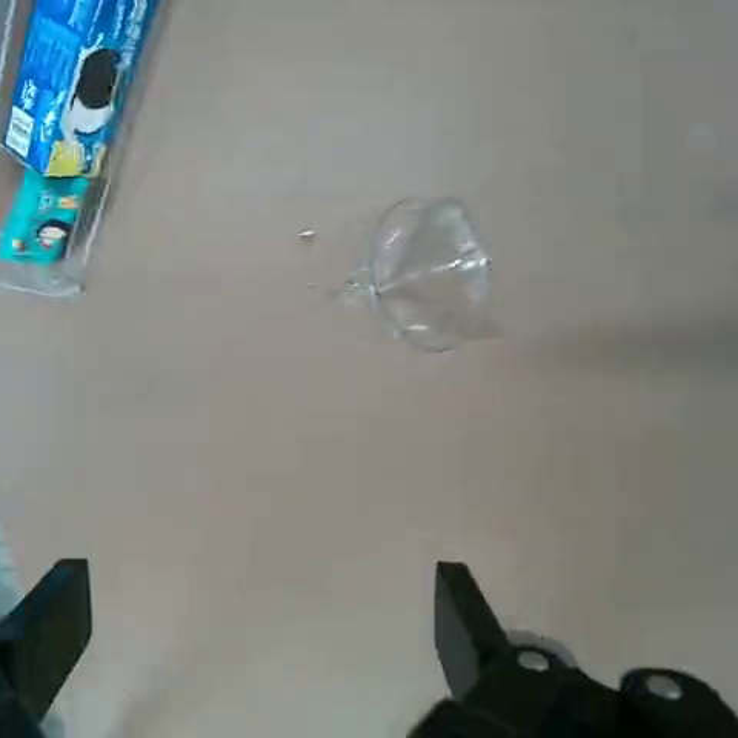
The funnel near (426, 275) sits 36.5 cm from the gripper's fingertips.
